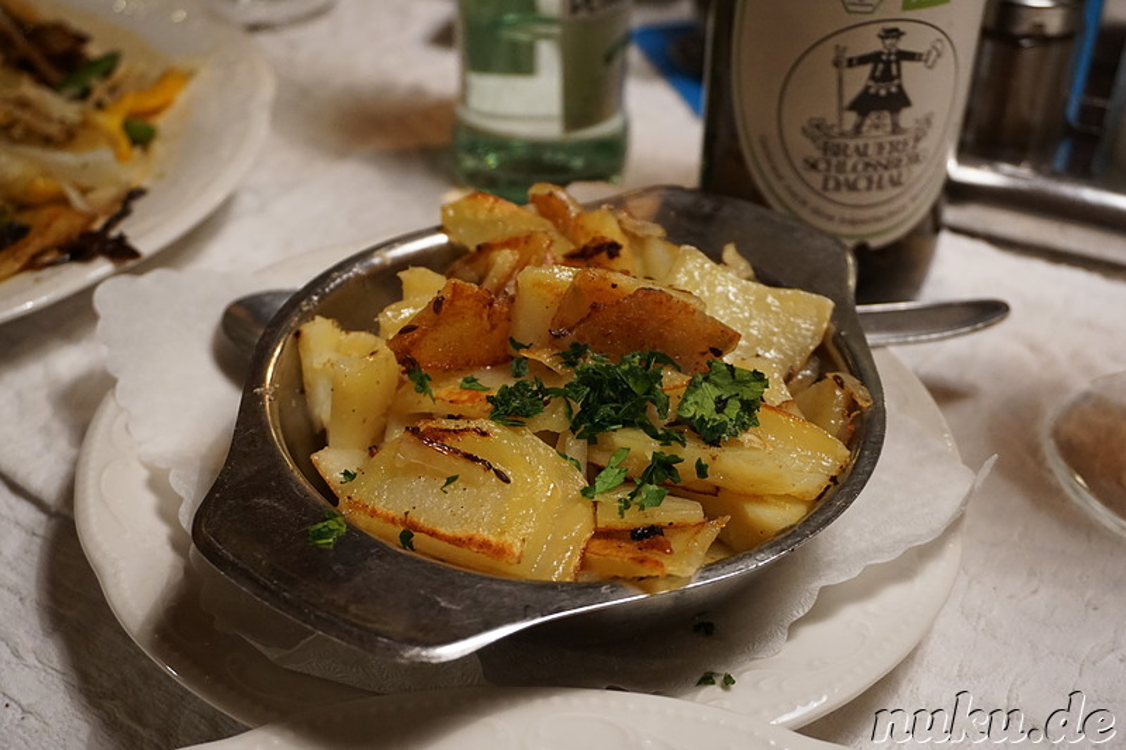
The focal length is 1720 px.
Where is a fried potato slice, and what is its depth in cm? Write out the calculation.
Pixel: (473, 498)
Endpoints: (324, 462), (591, 524)
Span in pixels = sqrt((591 - 324)^2 + (524 - 462)^2) = 274 px
Physical span ≈ 5.5 cm
Distance from the camera = focal length * physical span / span in pixels = 1720 * 5.5 / 274 = 34.5 cm
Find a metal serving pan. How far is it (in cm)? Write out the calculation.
Pixel: (446, 593)
Endpoints: (210, 559), (857, 322)
Span in pixels = sqrt((857 - 210)^2 + (559 - 322)^2) = 689 px
Physical span ≈ 13.6 cm
Distance from the camera = focal length * physical span / span in pixels = 1720 * 13.6 / 689 = 34.0 cm
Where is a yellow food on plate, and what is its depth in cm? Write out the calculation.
Pixel: (580, 400)
Endpoints: (306, 396), (867, 404)
Span in pixels = sqrt((867 - 306)^2 + (404 - 396)^2) = 561 px
Physical span ≈ 12.0 cm
Distance from the camera = focal length * physical span / span in pixels = 1720 * 12.0 / 561 = 36.8 cm
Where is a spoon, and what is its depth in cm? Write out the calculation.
Pixel: (870, 318)
Endpoints: (223, 318), (1000, 318)
Span in pixels = 1000 - 223 = 777 px
Physical span ≈ 19.8 cm
Distance from the camera = focal length * physical span / span in pixels = 1720 * 19.8 / 777 = 43.8 cm
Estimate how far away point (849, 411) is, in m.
0.37
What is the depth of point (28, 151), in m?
0.53
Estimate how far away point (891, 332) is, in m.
0.44
